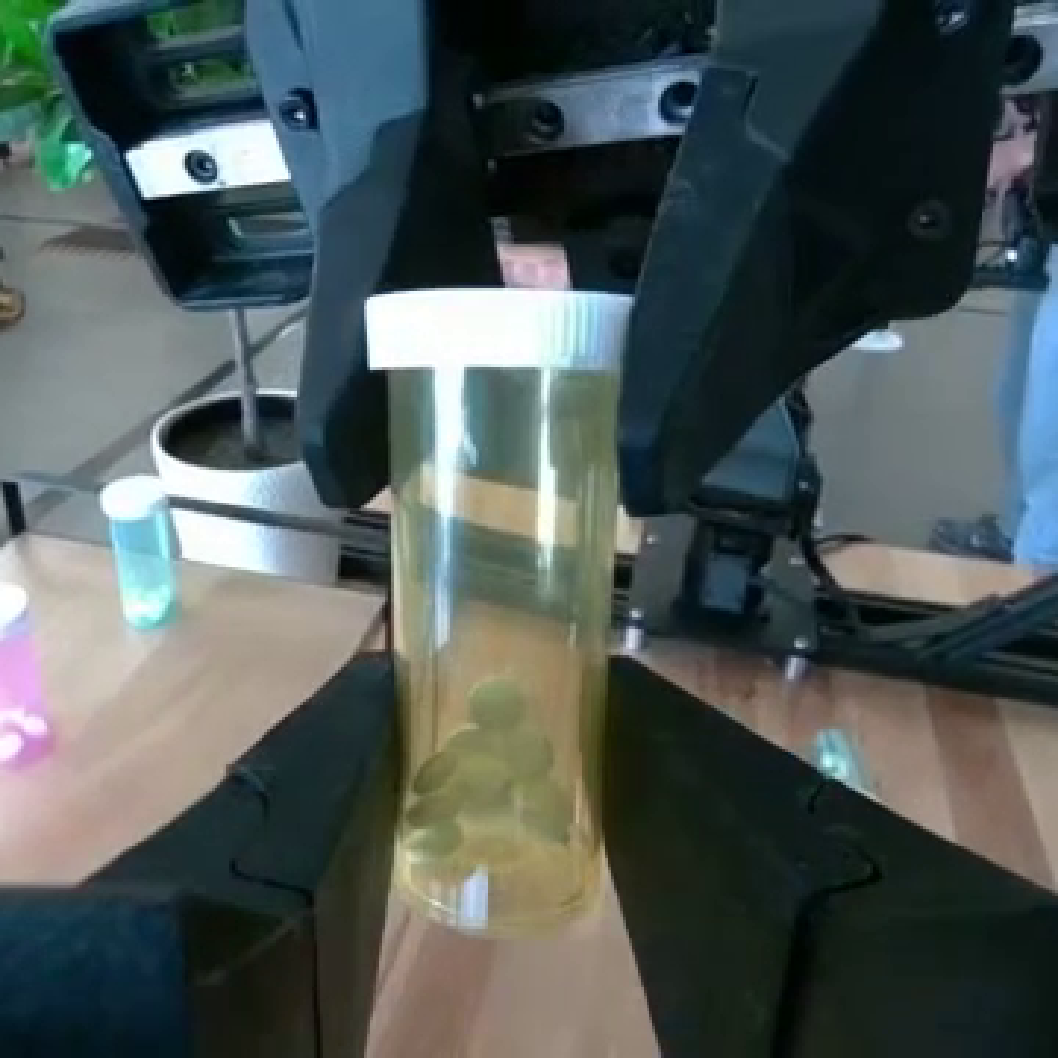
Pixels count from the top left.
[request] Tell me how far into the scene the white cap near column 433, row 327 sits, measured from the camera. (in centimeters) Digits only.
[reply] 8.9
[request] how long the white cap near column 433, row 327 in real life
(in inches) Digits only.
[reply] 1.0
